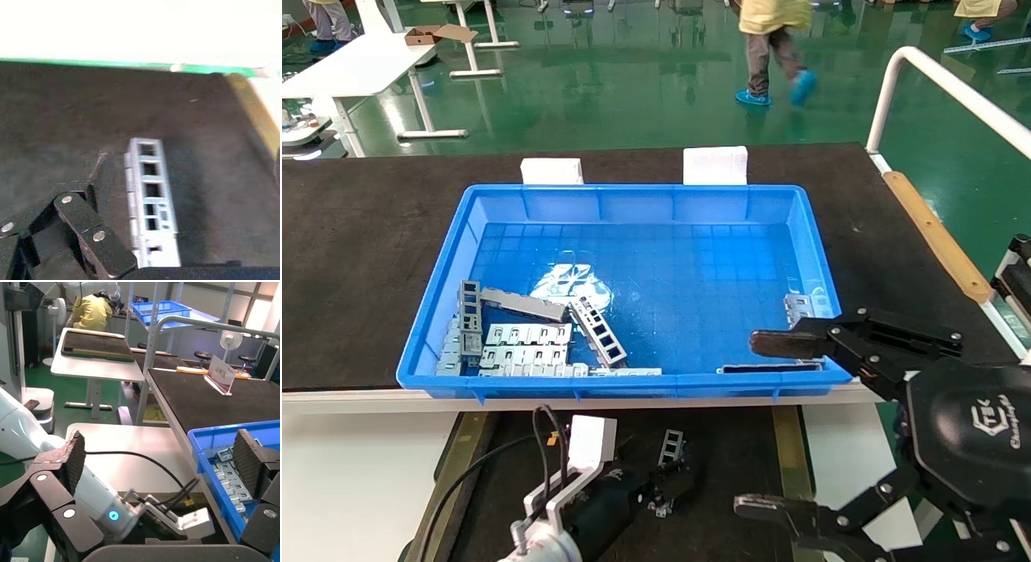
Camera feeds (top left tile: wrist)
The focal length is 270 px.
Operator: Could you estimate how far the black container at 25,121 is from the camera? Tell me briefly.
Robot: It's 27.7cm away.
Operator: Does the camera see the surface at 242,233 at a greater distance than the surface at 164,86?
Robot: Nope.
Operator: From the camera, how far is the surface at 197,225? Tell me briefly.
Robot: I'd say 24.4cm.
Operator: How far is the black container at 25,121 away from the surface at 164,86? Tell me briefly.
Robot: Straight line: 16.8cm.
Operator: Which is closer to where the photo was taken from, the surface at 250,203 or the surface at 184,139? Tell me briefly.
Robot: The surface at 250,203 sits closer.
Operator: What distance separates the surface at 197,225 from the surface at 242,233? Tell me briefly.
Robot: It's about 4.5cm.
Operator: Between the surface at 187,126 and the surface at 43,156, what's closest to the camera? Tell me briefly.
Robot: That's the surface at 43,156.
